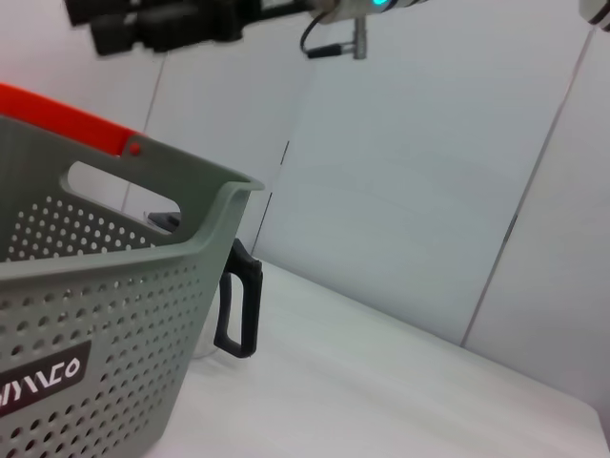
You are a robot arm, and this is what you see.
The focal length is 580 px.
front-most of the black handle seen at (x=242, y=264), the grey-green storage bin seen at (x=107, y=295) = grey-green storage bin
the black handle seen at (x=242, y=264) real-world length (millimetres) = 99
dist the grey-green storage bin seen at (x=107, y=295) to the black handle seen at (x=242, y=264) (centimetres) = 25.3
